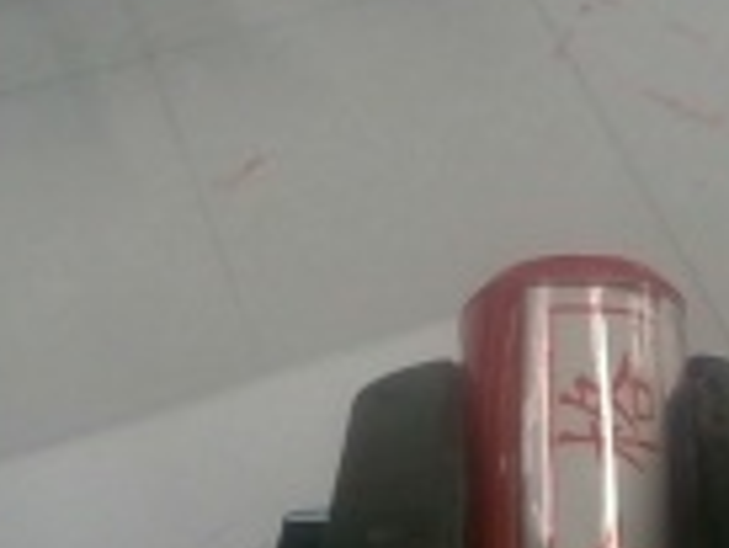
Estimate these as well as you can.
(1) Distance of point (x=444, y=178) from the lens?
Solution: approximately 25.7 cm
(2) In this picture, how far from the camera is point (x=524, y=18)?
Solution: approximately 28.2 cm
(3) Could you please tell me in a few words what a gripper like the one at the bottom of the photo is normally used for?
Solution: Grasping and holding objects
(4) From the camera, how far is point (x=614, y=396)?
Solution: approximately 9.0 cm
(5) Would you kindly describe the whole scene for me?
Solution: A red cylindrical object with a pale label and red handwritten-style characters is between dark gripper fingers at the lower right. Behind it is a pale grey surface with thin dark lines and a few faint red marks. The image is rather blurry.
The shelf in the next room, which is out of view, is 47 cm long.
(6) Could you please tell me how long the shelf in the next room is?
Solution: The shelf in the next room is 47 cm long.
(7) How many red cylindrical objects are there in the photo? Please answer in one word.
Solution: One
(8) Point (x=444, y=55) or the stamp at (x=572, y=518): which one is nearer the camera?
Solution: the stamp at (x=572, y=518)
